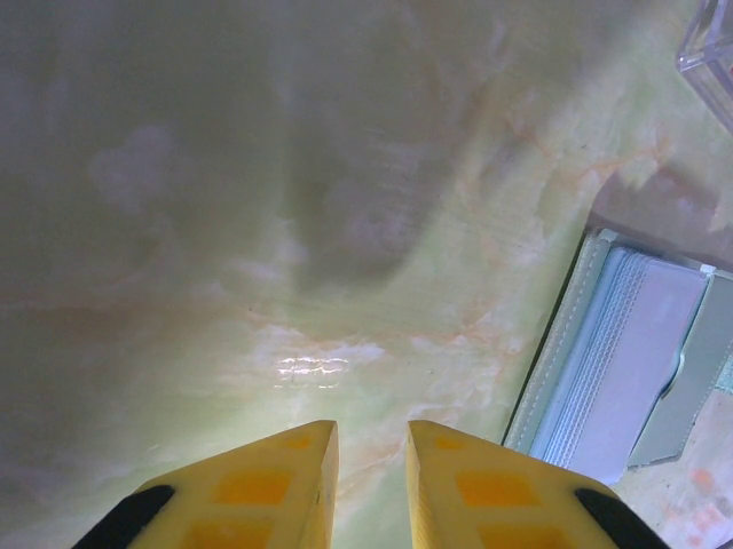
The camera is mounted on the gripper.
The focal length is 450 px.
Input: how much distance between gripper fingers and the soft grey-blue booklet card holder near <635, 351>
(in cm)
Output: 11.9 cm
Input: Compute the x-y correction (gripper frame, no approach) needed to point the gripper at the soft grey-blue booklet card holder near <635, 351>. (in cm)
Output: right by 9.6 cm, down by 3.2 cm
